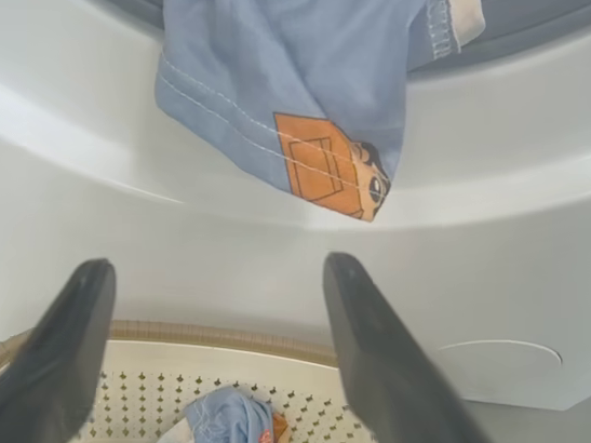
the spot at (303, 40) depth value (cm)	16.3
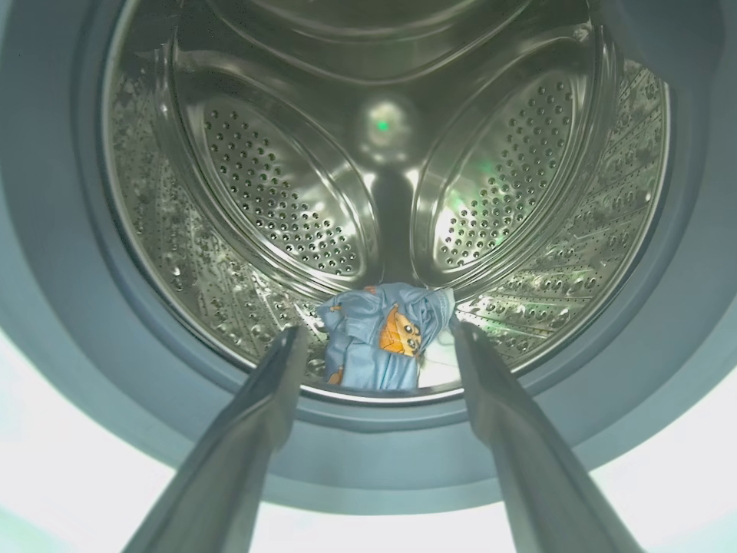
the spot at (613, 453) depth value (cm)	18.1
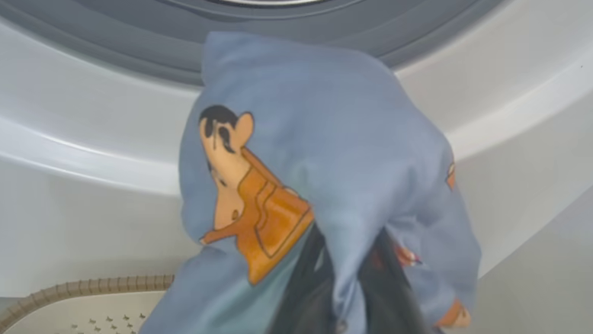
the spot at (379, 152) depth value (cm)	9.3
